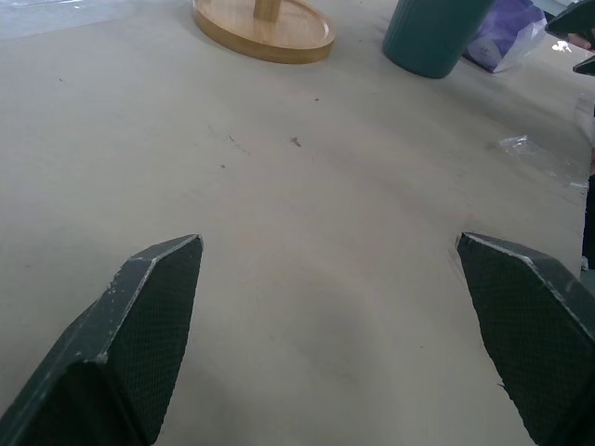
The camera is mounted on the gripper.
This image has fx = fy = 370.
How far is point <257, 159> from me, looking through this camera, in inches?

7.6 inches or so.

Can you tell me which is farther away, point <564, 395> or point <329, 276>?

Point <329, 276>, I'd say.

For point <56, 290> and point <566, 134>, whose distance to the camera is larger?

I'd go with point <566, 134>.

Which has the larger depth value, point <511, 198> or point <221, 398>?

Point <511, 198> is the farther one.

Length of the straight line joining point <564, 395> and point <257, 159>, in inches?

Around 6.3 inches.

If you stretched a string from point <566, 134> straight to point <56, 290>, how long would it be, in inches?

Close to 15.4 inches.

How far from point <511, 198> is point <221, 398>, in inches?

Around 8.5 inches.

